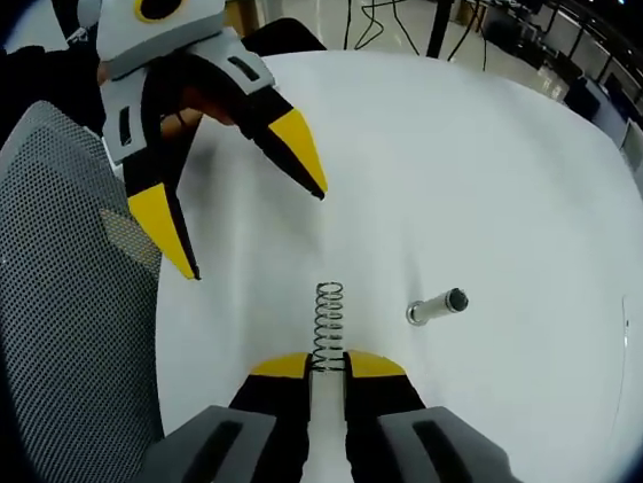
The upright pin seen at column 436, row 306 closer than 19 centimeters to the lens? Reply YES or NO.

YES

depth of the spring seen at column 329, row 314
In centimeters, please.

15.5 centimeters

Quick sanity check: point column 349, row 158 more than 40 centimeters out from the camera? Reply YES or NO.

NO

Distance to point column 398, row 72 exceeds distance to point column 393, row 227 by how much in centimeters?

9.7 centimeters

